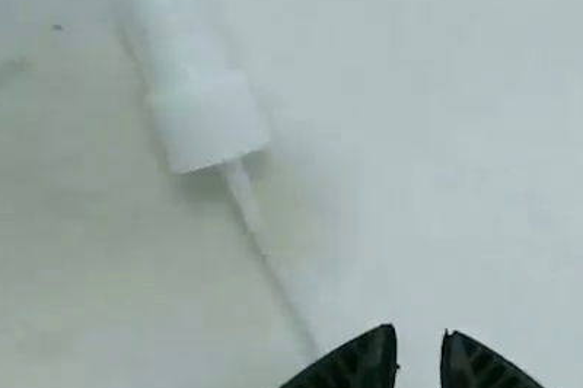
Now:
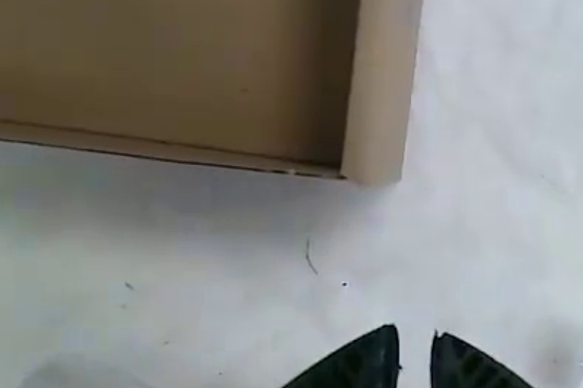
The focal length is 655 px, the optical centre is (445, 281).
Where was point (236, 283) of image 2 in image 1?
out of view
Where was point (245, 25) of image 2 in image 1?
out of view
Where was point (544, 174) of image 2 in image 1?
out of view
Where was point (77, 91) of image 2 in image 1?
out of view
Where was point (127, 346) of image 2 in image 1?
out of view
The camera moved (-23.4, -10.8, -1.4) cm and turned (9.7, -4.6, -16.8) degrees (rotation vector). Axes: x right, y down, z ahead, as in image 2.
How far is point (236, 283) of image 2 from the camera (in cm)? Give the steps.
Same point in image 1: out of view, so can't triangulate
Estimated depth ~ 19.3 cm
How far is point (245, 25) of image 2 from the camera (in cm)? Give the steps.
Same point in image 1: out of view, so can't triangulate
Estimated depth ~ 18.3 cm
